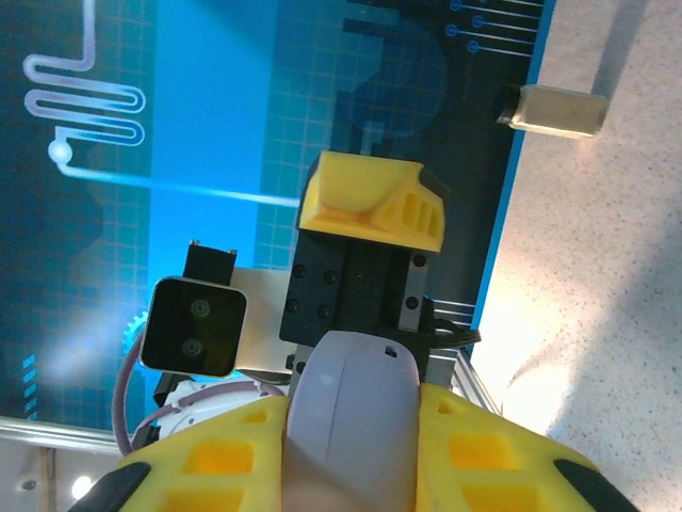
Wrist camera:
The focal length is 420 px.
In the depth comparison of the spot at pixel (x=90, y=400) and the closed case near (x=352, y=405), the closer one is the closed case near (x=352, y=405).
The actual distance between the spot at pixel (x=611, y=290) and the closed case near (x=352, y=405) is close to 40 cm.
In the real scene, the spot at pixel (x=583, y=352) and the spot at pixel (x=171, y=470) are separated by 44 cm, point to point.
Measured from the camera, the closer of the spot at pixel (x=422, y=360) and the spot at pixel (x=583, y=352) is the spot at pixel (x=422, y=360).
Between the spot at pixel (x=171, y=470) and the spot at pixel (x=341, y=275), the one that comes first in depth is the spot at pixel (x=171, y=470).
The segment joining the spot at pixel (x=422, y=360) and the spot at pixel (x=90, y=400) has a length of 86 cm.
